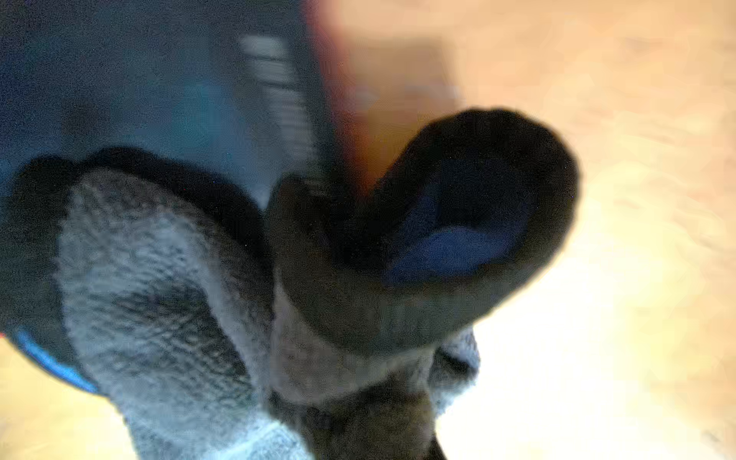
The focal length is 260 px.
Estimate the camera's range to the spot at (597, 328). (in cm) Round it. Depth: 10 cm.
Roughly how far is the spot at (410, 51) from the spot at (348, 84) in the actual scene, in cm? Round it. About 2 cm.
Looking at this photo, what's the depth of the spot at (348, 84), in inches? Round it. The camera is 3 in from the spot at (348, 84).
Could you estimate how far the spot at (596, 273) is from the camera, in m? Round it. It's about 0.09 m away.
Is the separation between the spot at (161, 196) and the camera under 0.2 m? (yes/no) Yes.
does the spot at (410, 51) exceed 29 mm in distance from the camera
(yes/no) Yes.
